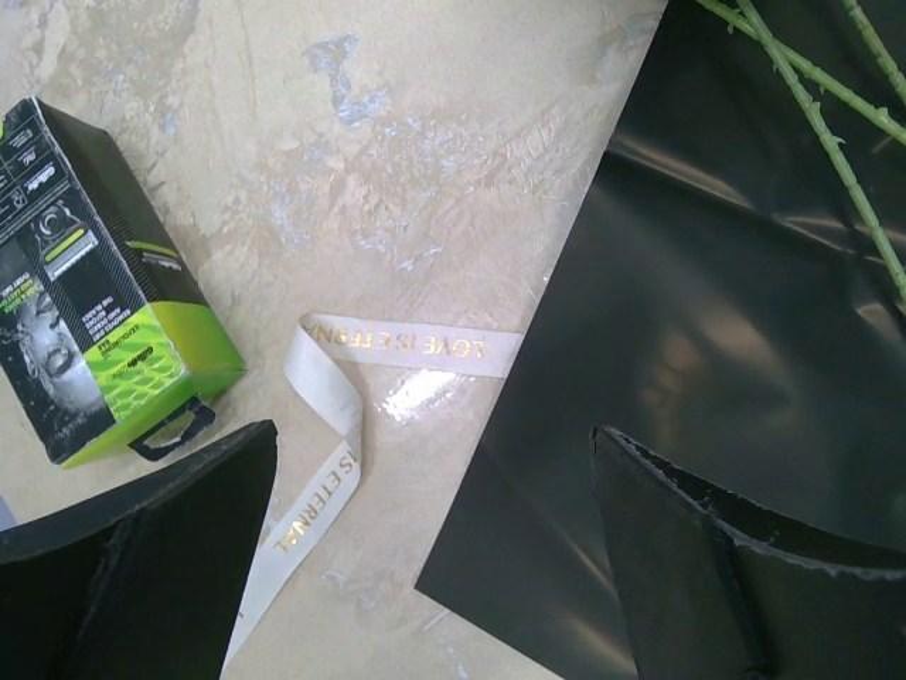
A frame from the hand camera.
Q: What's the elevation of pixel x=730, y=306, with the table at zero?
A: ~0.0 cm
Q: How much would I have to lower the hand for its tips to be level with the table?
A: ~15.5 cm
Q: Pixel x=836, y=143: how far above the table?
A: ~1.9 cm
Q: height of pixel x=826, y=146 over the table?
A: ~1.7 cm
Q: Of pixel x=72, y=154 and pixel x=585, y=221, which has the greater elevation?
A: pixel x=72, y=154
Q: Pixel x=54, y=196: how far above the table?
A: ~5.4 cm
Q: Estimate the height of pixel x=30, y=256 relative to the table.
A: ~5.4 cm
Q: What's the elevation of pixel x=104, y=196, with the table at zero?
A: ~4.3 cm
